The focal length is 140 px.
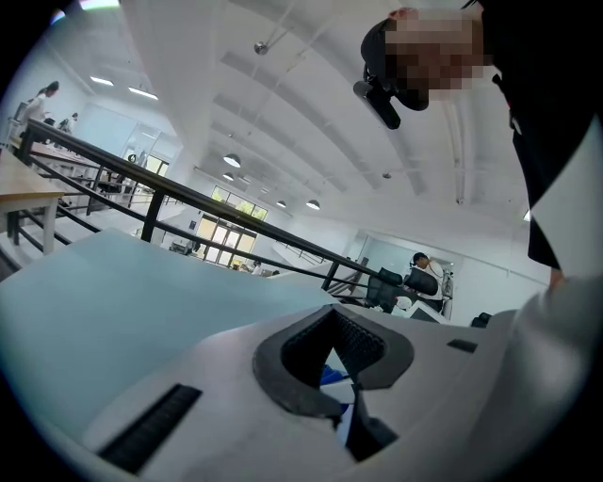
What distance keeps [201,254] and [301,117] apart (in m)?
7.765

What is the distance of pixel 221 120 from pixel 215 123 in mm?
463

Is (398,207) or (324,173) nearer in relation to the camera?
(398,207)

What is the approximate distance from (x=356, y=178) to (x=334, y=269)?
13.706 ft

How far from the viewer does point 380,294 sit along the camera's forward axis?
1531mm

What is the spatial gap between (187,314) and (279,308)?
0.308 meters

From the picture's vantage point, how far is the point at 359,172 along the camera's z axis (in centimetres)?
396.6

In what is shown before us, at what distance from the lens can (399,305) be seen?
1.516ft

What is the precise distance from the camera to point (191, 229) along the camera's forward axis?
6168 millimetres

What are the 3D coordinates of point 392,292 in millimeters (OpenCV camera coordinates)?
(1095, 697, 1417)

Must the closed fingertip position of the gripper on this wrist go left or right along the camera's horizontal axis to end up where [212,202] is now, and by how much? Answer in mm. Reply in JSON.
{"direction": "left", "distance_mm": 486}

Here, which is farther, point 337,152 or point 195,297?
point 337,152

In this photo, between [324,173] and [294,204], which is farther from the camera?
[294,204]

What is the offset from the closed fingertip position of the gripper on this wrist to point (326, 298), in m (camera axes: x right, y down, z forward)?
(0.151, 0.339, 0.678)

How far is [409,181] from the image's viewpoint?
3.231 meters

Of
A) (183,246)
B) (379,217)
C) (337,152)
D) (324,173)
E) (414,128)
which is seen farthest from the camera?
(183,246)

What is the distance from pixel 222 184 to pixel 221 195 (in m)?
0.518

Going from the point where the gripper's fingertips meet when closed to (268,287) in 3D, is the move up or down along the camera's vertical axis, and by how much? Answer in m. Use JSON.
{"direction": "down", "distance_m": 0.198}

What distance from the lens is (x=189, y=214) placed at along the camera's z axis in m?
5.974

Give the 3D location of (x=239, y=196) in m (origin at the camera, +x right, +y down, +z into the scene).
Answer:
(-2.971, -1.854, 6.523)

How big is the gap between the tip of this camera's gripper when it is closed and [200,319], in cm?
31.5

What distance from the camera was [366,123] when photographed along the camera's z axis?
2386 millimetres

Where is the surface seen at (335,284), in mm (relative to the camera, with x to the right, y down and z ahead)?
(951, 1355, 3520)

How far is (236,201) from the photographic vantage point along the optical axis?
650.5cm

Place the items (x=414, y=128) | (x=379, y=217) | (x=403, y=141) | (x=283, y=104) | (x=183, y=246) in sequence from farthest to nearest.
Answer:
1. (x=183, y=246)
2. (x=379, y=217)
3. (x=283, y=104)
4. (x=403, y=141)
5. (x=414, y=128)

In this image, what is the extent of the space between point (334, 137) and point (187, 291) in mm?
4120

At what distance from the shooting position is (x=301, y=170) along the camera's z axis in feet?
17.461
